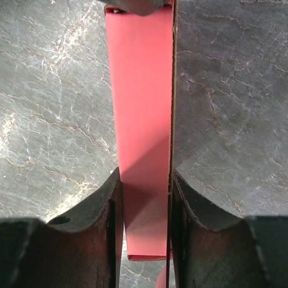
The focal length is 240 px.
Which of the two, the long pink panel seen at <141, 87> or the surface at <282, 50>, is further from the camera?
The surface at <282, 50>
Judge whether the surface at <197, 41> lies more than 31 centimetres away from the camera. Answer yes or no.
No
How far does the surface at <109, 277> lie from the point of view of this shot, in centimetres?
Roughly 7.7 centimetres
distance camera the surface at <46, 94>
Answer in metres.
Roughly 0.192 metres
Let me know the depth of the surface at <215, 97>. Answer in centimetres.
Roughly 17.3 centimetres
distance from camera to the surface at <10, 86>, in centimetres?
Roughly 19.4 centimetres
